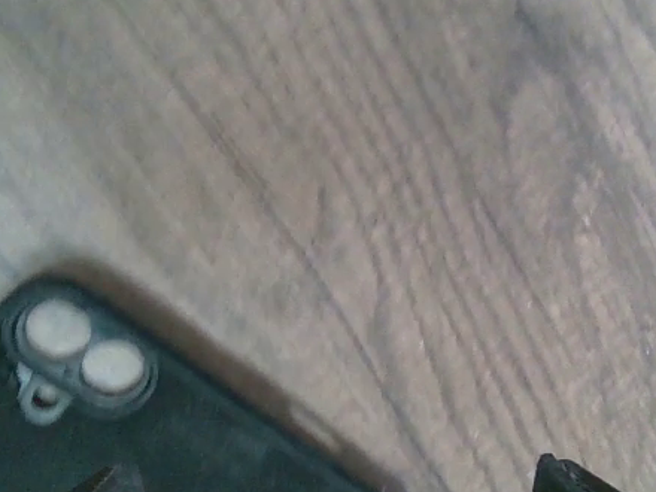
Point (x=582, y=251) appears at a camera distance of 20.4 centimetres.
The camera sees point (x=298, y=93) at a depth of 16.6 centimetres.
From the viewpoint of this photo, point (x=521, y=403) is 20.8 centimetres away.
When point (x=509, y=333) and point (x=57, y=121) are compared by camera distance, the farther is point (x=509, y=333).
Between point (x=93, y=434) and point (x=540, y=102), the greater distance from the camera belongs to point (x=540, y=102).
